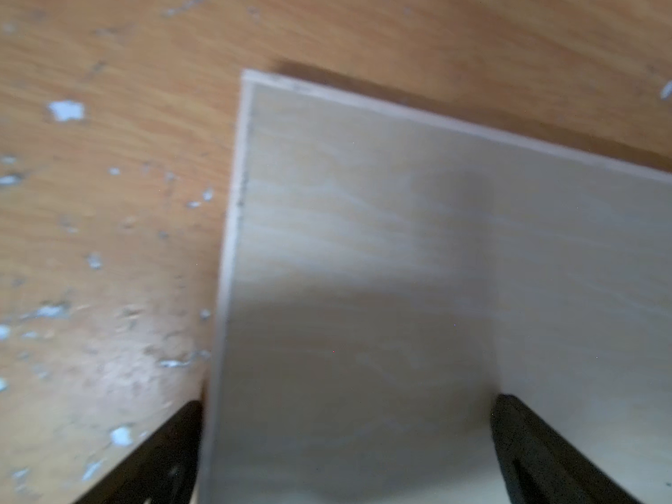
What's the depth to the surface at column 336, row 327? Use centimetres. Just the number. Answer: 10.0
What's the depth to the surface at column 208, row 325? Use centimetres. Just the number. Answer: 9.7
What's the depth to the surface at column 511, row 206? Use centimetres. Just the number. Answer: 10.4
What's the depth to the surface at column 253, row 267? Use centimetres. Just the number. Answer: 9.5
